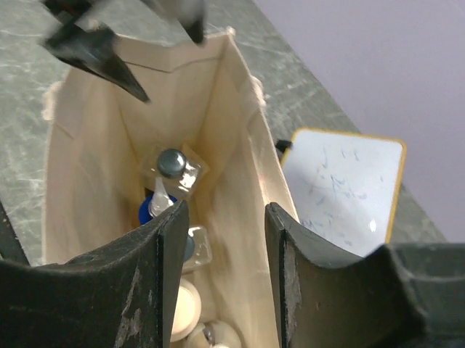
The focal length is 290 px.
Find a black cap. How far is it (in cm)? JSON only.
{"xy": [171, 161], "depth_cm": 34.1}
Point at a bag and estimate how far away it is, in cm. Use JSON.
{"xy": [207, 106], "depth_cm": 35.6}
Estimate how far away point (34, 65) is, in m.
0.540
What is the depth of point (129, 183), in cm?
39.8
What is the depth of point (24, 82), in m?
0.521
